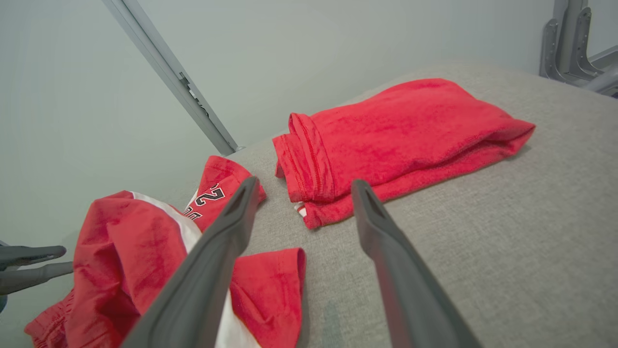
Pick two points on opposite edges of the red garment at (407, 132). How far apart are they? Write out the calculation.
True size ≈ 19.7 cm
Edge pixels: (285, 178), (488, 103)
Apparent size = √((488 - 285)² + (178 - 103)²) = 216 px
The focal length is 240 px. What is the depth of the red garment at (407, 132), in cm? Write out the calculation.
Depth = focal length · true size / apparent size = 240 · 19.7 / 216 = 21.9 cm
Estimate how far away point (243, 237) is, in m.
0.084
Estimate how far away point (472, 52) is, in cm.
66.3
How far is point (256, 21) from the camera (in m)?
0.568
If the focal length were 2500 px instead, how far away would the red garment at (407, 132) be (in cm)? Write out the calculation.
Depth = focal length · true size / apparent size = 2500 · 19.7 / 216 = 228.0 cm
